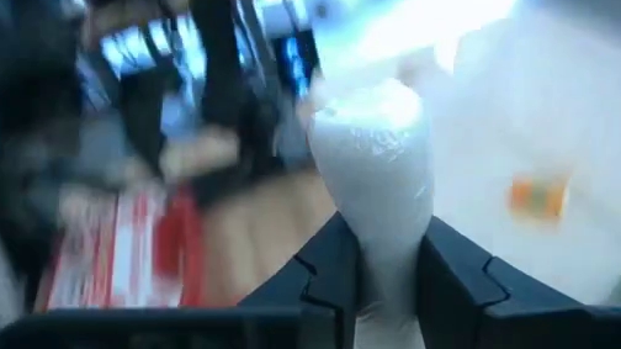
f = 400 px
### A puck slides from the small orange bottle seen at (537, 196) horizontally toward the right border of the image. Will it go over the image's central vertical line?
no

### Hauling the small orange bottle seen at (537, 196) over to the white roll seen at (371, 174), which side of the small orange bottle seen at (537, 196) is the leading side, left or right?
left

